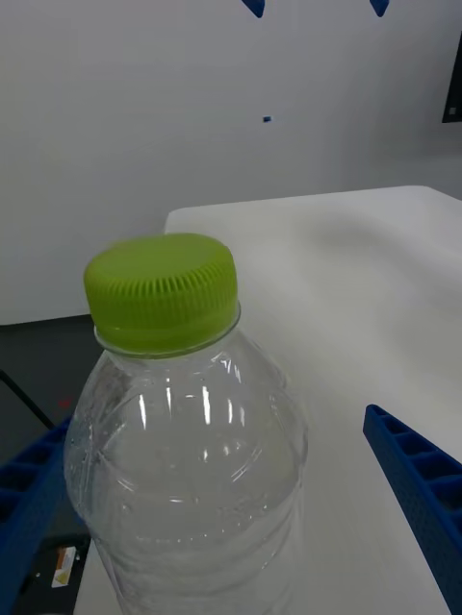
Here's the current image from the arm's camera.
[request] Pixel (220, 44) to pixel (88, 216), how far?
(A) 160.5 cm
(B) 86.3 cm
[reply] B
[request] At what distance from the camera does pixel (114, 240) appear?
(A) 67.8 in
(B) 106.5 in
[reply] A
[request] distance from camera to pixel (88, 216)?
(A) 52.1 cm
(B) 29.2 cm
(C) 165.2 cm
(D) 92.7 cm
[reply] C
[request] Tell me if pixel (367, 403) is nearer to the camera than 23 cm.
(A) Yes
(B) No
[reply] B
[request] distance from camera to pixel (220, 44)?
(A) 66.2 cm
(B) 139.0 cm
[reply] B
